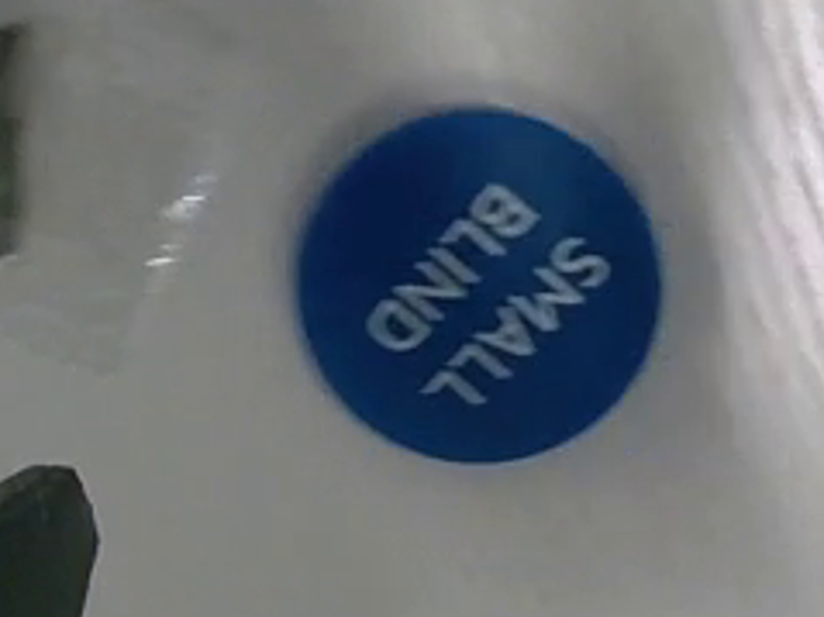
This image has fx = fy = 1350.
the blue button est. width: 5 cm
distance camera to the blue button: 18 cm
